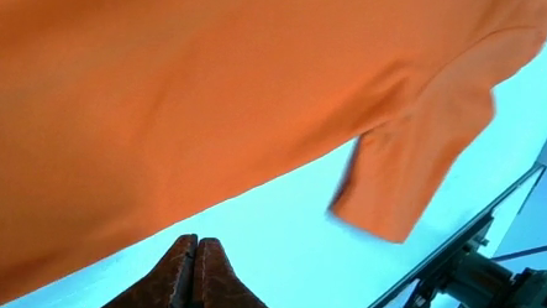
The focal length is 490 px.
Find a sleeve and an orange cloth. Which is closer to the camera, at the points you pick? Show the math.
Sleeve: at (404, 157), depth ~ 30.2 cm
Orange cloth: at (69, 69), depth ~ 12.5 cm
Compare the depths: 12.5 < 30.2
Closer: orange cloth
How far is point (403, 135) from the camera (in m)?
0.29
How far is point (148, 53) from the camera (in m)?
0.14
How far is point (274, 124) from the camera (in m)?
0.20
